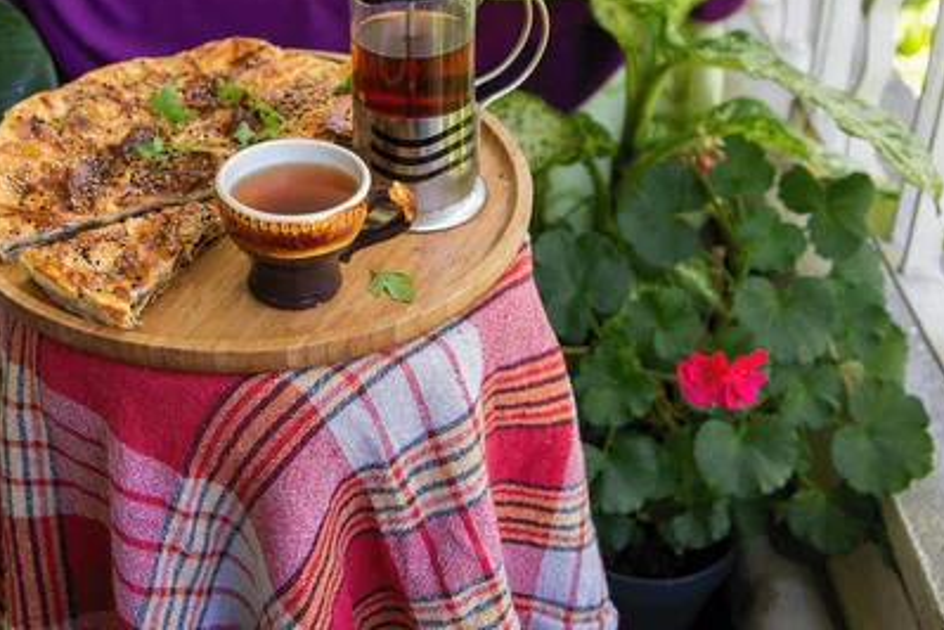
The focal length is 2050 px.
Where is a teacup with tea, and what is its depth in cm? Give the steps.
Location: (306, 216)
Edge pixels: (223, 219), (412, 214)
Size in pixels = √((412 - 223)² + (219 - 214)²) = 189 px
Real size ≈ 10.1 cm
Depth = focal length · real size / size in pixels = 2050 · 10.1 / 189 = 109.6 cm
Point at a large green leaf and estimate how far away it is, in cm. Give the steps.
Location: (824, 98)
Edge pixels: (708, 39), (940, 176)
Size in pixels = √((940 - 708)² + (176 - 39)²) = 269 px
Real size ≈ 18.2 cm
Depth = focal length · real size / size in pixels = 2050 · 18.2 / 269 = 138.7 cm
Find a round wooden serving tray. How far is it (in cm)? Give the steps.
Location: (268, 332)
Edge pixels: (3, 304), (514, 256)
Size in pixels = √((514 - 3)² + (304 - 256)²) = 513 px
Real size ≈ 27.5 cm
Depth = focal length · real size / size in pixels = 2050 · 27.5 / 513 = 109.9 cm
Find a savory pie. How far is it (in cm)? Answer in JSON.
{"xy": [140, 162], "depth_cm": 119.2}
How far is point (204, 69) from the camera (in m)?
1.28
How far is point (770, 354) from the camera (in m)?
1.40
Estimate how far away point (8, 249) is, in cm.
112.4
